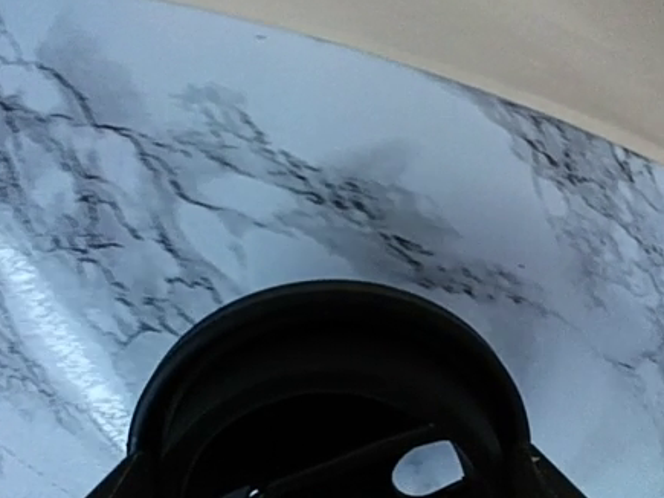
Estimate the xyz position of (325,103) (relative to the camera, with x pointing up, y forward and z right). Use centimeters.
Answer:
(4.3, 15.3, -0.2)

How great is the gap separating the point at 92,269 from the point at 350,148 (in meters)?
0.09

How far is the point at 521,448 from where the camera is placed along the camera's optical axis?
0.301ft

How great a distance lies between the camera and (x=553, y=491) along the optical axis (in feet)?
0.25

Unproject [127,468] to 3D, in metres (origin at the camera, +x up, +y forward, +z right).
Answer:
(-0.041, 0.086, -0.037)

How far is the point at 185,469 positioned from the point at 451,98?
0.403 ft

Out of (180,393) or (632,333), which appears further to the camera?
(632,333)

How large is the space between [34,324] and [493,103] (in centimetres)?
16.8

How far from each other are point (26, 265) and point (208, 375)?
107 millimetres

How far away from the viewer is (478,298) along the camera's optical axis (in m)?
0.15

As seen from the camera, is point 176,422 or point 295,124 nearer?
point 176,422

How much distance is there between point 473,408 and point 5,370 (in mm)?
161

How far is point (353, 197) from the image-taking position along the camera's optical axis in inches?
6.07

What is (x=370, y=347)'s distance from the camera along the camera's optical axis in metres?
0.09

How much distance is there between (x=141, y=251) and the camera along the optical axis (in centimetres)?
15.8

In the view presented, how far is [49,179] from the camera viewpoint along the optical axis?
0.16 metres

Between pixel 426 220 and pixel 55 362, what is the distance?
132 millimetres

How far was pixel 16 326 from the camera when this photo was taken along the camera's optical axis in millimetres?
161

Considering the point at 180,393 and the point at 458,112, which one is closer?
the point at 180,393

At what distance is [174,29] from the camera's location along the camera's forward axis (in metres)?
0.15

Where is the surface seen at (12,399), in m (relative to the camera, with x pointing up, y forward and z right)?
(-0.057, 0.163, -0.116)
